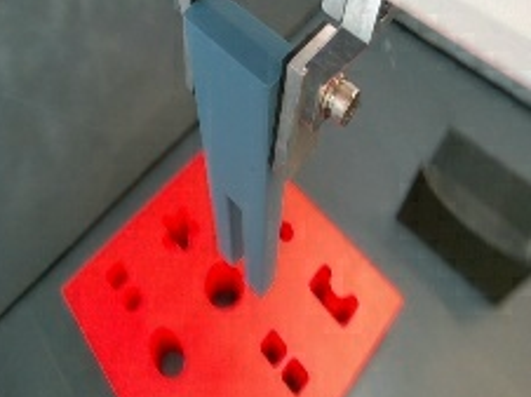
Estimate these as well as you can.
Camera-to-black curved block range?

16.5in.

